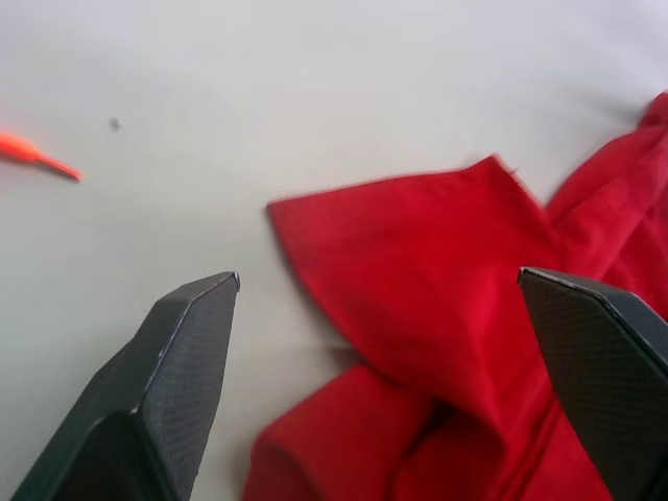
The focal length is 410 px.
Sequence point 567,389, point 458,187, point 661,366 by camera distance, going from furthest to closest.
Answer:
point 458,187, point 567,389, point 661,366

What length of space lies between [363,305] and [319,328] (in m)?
0.016

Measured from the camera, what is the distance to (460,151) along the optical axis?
20.1 centimetres

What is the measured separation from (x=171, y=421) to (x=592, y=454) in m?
0.074

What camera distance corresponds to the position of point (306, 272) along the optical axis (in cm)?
13.9

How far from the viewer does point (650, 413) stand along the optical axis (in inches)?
2.38

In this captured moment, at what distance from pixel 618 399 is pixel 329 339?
82mm

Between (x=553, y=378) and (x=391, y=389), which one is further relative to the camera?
(x=391, y=389)

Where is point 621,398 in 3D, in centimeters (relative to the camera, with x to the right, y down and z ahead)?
(4.7, 2.4, 6.6)

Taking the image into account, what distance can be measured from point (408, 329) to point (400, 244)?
32mm

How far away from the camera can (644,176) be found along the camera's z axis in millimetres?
228

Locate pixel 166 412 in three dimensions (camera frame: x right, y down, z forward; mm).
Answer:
(-25, 25, 61)

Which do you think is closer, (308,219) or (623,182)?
(308,219)

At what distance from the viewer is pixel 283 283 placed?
0.460 ft

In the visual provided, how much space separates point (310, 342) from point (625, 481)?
0.088 metres

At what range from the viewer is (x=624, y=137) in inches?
10.15

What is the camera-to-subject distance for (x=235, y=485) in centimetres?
10.5

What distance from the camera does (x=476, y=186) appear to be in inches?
7.61

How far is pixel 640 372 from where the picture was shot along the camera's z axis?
6.2 centimetres

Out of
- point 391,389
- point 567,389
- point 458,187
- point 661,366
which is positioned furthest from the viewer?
point 458,187

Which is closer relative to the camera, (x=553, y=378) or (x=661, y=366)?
(x=661, y=366)

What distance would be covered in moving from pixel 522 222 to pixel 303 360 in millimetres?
119

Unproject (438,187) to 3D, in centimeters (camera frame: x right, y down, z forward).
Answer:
(4.7, -2.8, 18.3)
